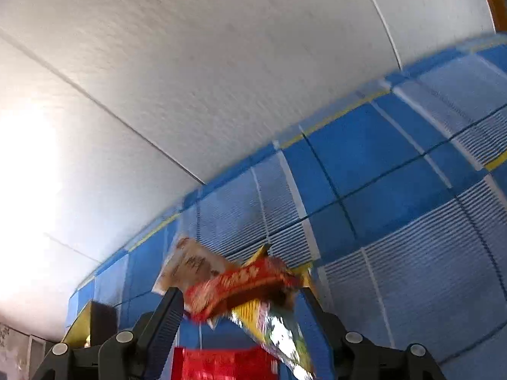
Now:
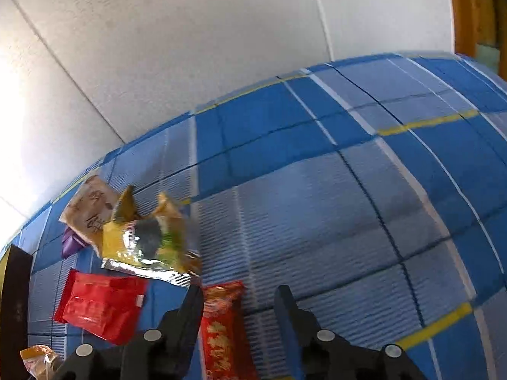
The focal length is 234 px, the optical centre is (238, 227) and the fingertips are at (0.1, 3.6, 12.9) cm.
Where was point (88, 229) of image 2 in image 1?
[195, 301]
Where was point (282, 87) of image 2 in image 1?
[371, 110]
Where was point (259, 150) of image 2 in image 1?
[378, 198]
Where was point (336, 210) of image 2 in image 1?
[465, 270]
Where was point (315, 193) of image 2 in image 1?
[445, 251]
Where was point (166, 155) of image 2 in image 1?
[263, 204]
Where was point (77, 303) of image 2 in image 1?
[195, 376]
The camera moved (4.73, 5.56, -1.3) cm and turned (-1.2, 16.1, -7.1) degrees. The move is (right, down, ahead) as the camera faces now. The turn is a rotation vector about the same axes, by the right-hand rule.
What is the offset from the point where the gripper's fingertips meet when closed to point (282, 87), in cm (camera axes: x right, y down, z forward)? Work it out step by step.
In image 1: (371, 110)
Lens distortion: too large to triangulate
Estimated depth ~ 25.6 cm
Right of the camera ~ 5.5 cm
Down from the camera ~ -17.8 cm
Offset = (right, down, depth) - fingertips = (5.5, -17.8, 25.6) - (0.1, 3.6, 12.9) = (5.4, -21.4, 12.7) cm
Between the fingers? no
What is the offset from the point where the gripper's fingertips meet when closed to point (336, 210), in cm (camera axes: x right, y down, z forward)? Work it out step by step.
In image 1: (465, 270)
Lens distortion: too large to triangulate
Estimated depth ~ 14.9 cm
Right of the camera ~ 6.6 cm
Down from the camera ~ -1.1 cm
Offset = (right, down, depth) - fingertips = (6.6, -1.1, 14.9) - (0.1, 3.6, 12.9) = (6.5, -4.7, 2.0) cm
Between the fingers? no
